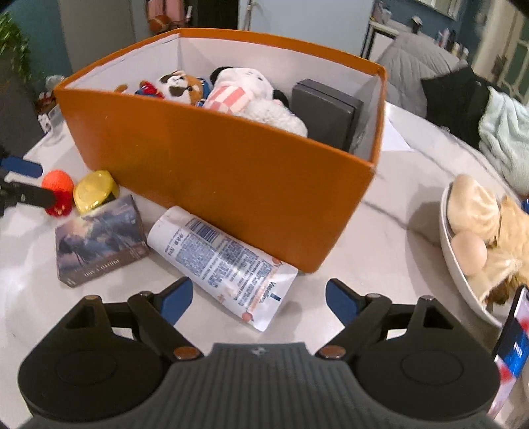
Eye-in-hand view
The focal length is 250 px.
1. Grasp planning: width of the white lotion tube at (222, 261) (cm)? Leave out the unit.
4.6
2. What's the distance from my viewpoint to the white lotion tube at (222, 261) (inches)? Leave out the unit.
7.1
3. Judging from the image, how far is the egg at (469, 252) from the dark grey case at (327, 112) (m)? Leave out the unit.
0.198
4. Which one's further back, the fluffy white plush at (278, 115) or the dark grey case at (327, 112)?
dark grey case
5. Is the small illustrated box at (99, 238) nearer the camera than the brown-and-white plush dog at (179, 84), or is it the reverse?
small illustrated box
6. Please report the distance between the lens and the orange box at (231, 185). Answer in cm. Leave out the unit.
15.3
